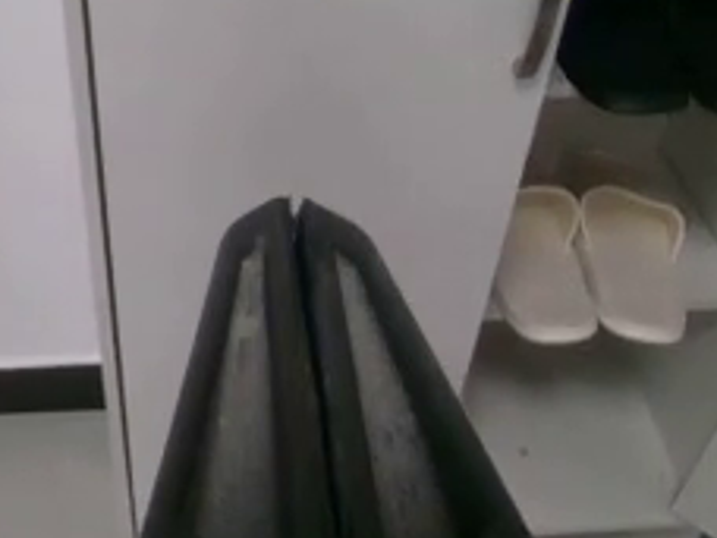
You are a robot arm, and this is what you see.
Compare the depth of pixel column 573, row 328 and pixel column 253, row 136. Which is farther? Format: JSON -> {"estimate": "pixel column 573, row 328"}
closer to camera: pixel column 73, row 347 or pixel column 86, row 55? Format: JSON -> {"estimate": "pixel column 86, row 55"}
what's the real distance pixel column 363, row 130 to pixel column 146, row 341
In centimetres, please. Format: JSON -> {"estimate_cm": 18.9}
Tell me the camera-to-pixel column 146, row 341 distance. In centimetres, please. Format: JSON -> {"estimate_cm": 61.9}
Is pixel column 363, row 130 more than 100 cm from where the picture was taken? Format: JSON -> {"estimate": false}
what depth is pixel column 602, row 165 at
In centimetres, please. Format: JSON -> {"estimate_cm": 89.7}
